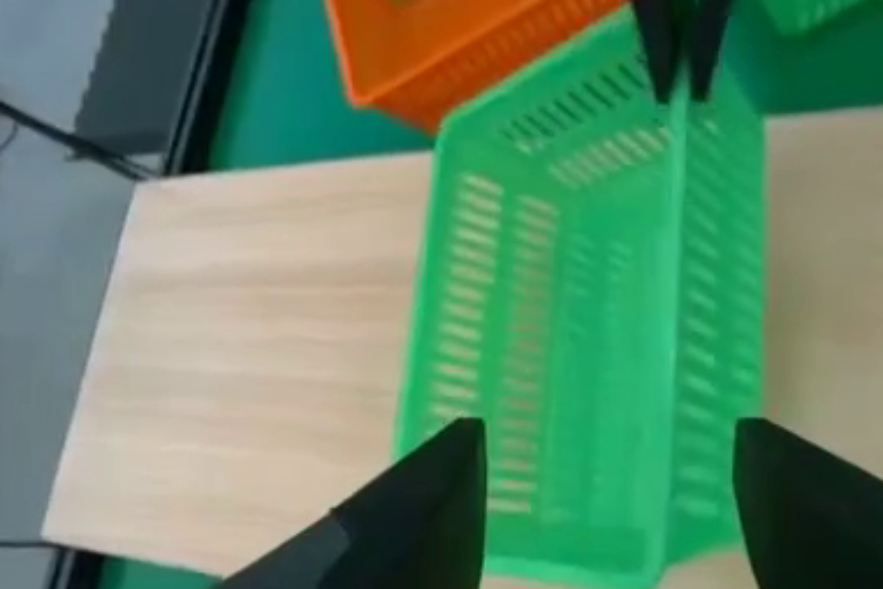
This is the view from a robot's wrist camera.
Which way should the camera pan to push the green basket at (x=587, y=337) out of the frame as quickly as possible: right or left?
Left.

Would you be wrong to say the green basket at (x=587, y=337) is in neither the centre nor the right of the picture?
Yes.

